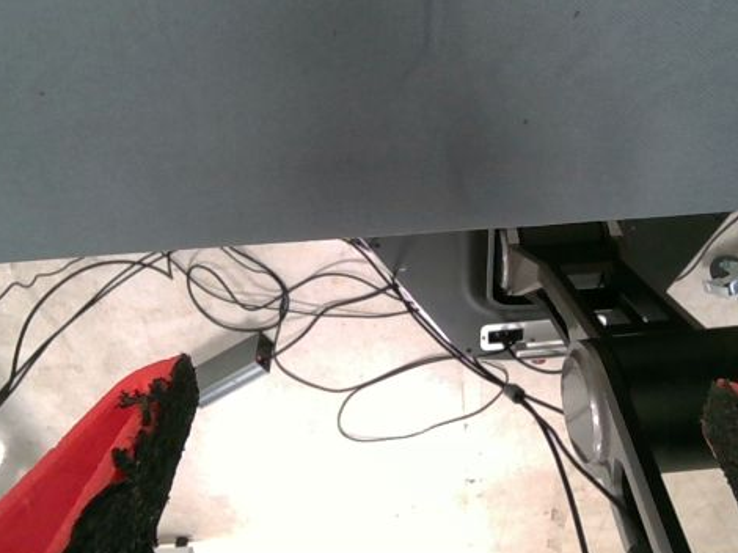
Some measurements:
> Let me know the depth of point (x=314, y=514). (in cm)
182.8cm
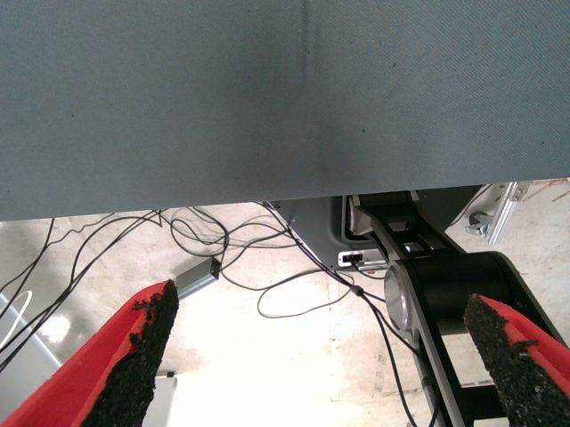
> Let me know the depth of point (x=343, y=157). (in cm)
20.2cm
